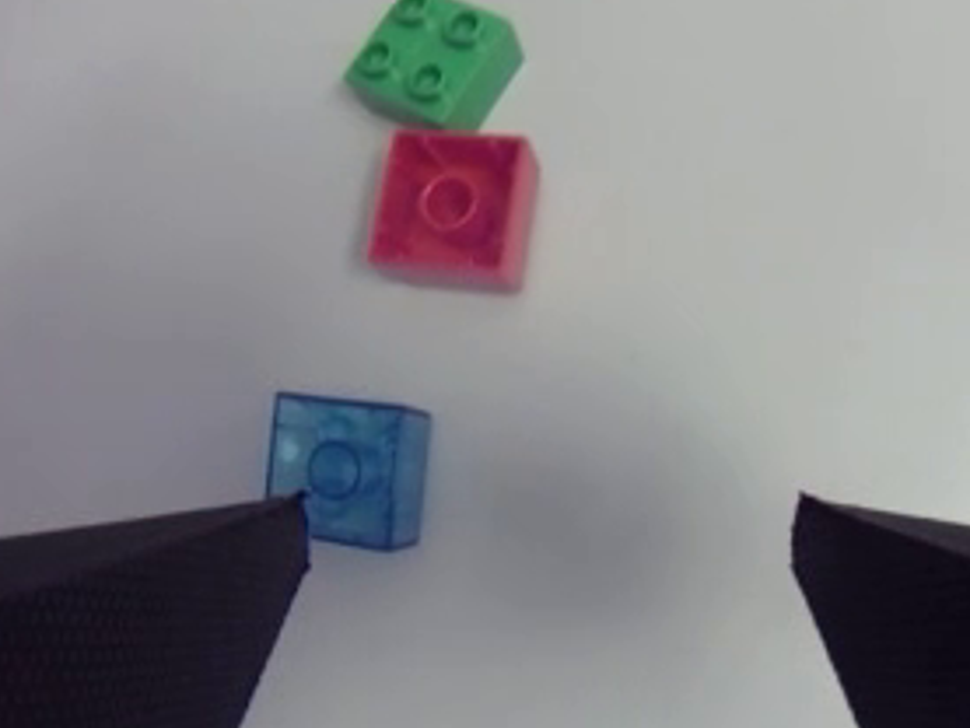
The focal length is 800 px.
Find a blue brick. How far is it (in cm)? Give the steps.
Location: (348, 467)
Edges: (338, 543), (354, 400)
Span in pixels = √((354 - 338)² + (543 - 400)²) = 144 px
Physical span ≈ 3.2 cm
Distance = focal length · physical span / span in pixels = 800 · 3.2 / 144 = 17.8 cm
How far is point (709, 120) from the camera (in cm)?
19.1
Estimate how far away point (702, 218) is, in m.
0.186
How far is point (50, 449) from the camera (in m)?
0.202
